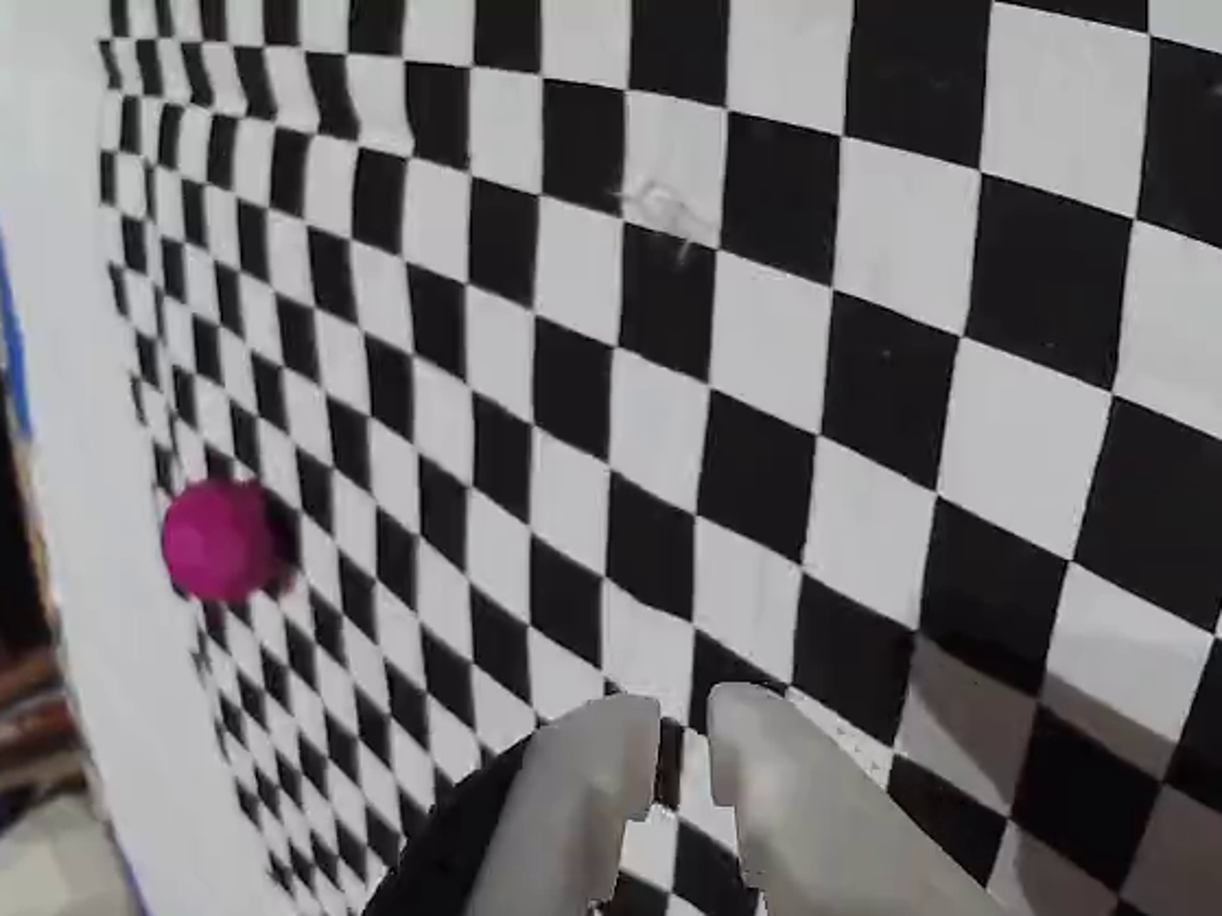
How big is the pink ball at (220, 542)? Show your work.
True span ≈ 3.1 cm
Edges: (220, 482), (220, 600)
Apparent span = 600 - 482 = 118 px
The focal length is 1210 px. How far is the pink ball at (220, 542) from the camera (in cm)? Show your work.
Distance = focal length * true span / apparent span = 1210 * 3.1 / 118 = 31.8 cm
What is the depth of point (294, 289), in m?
0.26
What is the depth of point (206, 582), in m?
0.30
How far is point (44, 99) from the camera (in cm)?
40.1
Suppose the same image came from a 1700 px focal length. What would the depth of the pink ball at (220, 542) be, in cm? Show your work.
Distance = focal length * true span / apparent span = 1700 * 3.1 / 118 = 44.7 cm
